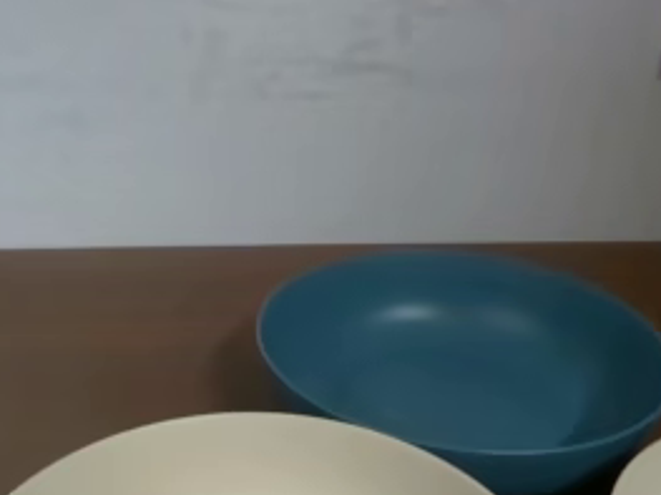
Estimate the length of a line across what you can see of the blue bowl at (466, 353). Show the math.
Real size ≈ 19.8 cm
Edge pixels: (293, 280), (645, 435)
Apparent size = √((645 − 293)² + (435 − 280)²) = 385 px
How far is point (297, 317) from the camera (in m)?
0.451
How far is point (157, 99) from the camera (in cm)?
56.9
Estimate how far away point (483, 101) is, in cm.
57.9
